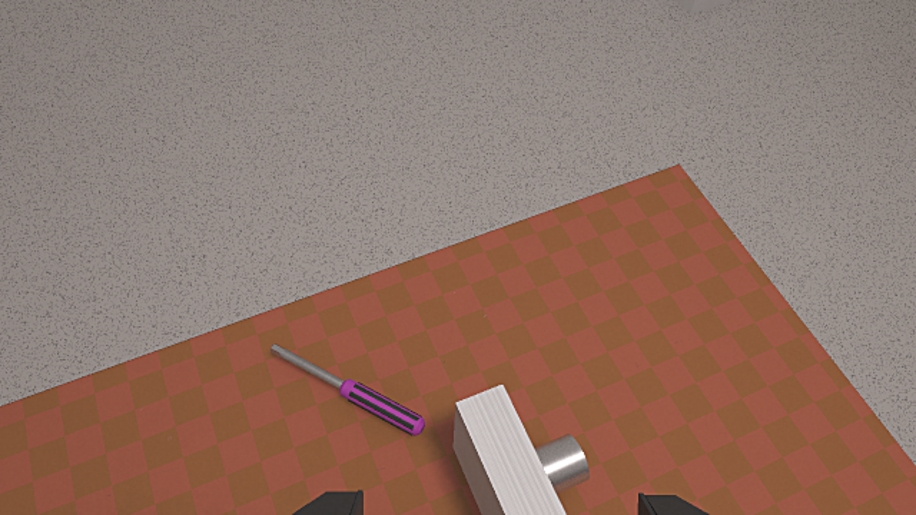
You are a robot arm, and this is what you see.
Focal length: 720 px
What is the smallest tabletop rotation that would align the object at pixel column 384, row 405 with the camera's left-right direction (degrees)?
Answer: Around 29 deg.
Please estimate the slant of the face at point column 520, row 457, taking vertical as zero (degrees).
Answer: Around 90 deg.
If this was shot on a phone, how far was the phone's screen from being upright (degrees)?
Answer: Around 57 deg.
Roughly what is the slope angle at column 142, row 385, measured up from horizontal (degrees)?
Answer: Around 0 deg.
